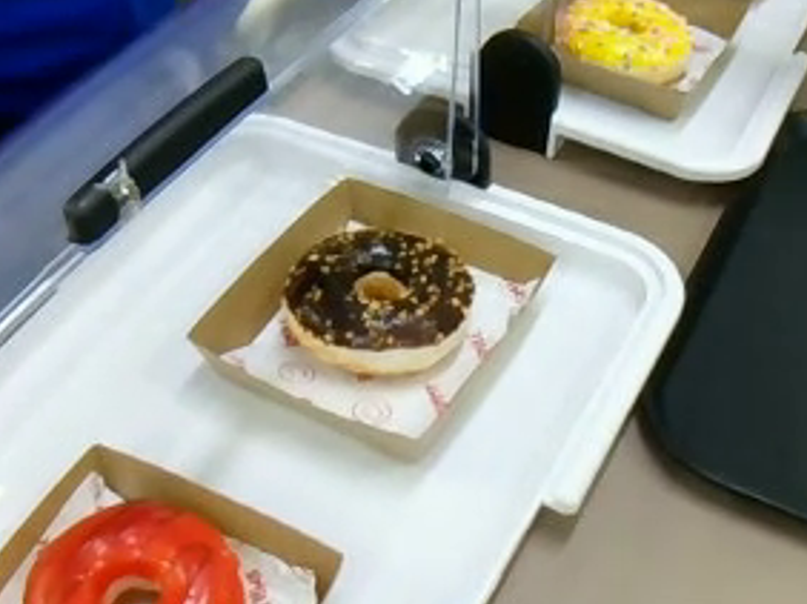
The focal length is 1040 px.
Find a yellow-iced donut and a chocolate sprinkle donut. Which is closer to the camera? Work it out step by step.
Yellow-iced donut: at (619, 32), depth: about 67.9 cm
Chocolate sprinkle donut: at (370, 290), depth: about 51.8 cm
Comparison: 51.8 < 67.9
Closer: chocolate sprinkle donut
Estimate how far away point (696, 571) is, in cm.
45.7
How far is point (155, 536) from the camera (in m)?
0.406
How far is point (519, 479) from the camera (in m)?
0.479
